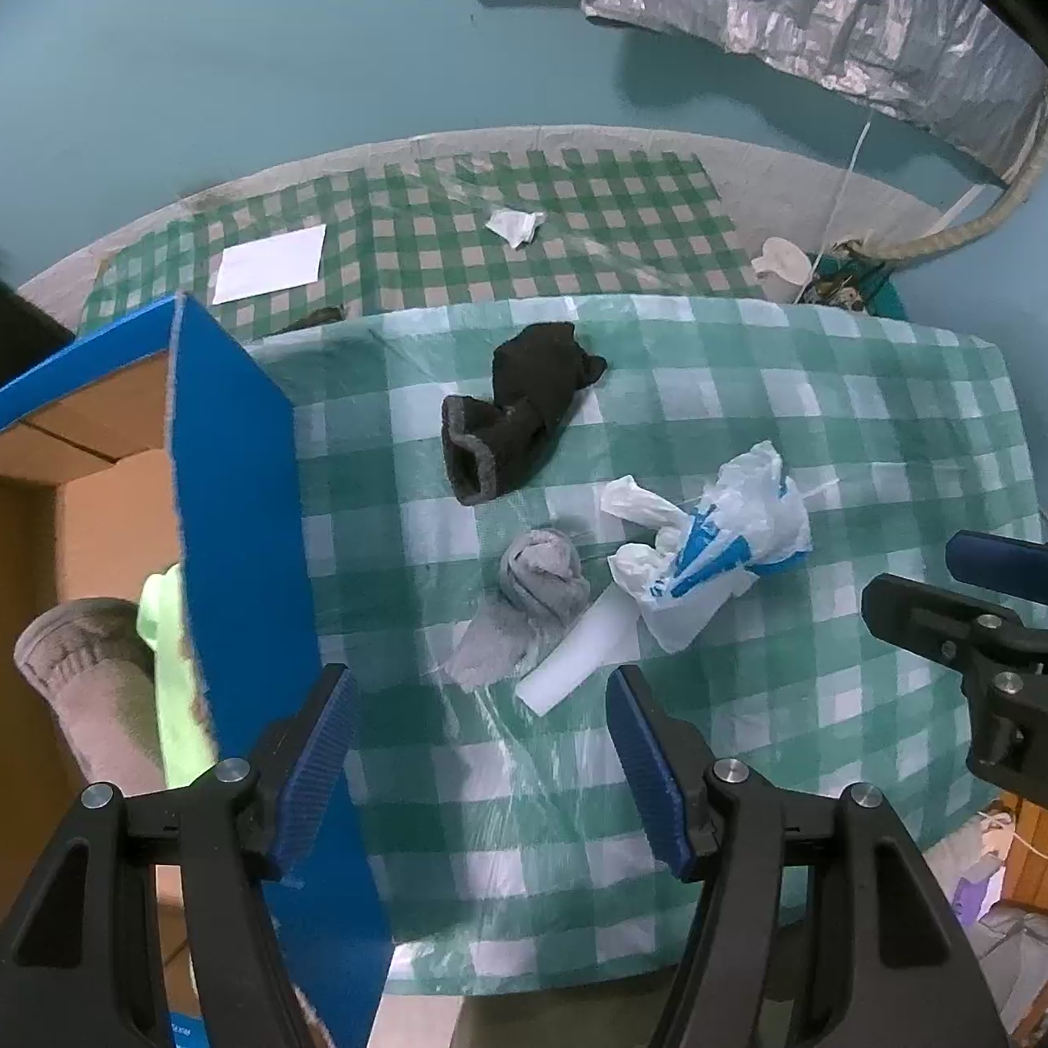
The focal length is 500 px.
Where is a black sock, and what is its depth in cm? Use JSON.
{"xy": [519, 408], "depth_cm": 19.9}
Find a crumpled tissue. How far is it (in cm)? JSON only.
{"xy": [515, 226], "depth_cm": 60.6}
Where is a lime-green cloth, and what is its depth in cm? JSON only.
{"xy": [172, 670], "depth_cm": 14.9}
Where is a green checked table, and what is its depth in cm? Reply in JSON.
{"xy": [846, 484], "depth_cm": 22.9}
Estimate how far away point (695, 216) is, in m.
0.606
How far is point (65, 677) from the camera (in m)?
0.149
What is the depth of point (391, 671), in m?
0.225
